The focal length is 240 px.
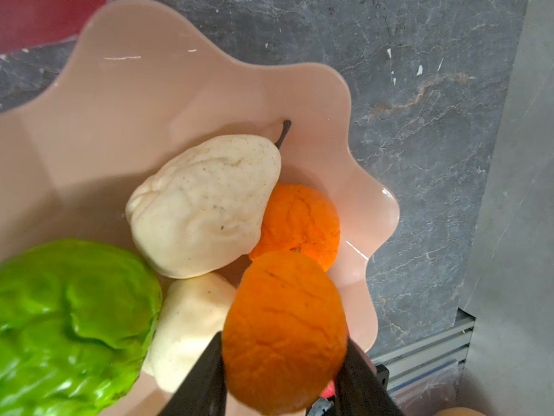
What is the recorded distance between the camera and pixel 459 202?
1.072ft

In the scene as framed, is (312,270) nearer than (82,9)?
Yes

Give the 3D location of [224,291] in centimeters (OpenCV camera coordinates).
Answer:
(-2.8, 4.3, 13.1)

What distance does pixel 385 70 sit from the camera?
0.23 m

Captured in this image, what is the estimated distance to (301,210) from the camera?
0.15 metres

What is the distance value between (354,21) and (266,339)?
9.51 inches

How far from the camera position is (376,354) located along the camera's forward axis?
311 millimetres

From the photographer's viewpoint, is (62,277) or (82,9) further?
(82,9)

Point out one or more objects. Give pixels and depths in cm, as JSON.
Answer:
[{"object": "peach dish", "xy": [141, 103], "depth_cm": 11.8}, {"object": "green ball", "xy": [49, 325], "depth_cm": 8.3}, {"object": "orange", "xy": [285, 333], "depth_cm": 7.7}]

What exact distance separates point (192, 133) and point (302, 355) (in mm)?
123

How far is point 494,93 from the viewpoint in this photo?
1.026 ft

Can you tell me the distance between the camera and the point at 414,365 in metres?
0.35

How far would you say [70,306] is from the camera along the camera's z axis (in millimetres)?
88

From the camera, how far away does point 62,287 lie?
9.0 cm

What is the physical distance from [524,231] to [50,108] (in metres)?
0.54

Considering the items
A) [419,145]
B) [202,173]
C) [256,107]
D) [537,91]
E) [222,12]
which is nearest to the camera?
[202,173]

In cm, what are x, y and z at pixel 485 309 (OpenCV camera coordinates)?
(35.5, 16.1, 39.6)

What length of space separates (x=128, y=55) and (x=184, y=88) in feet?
0.09
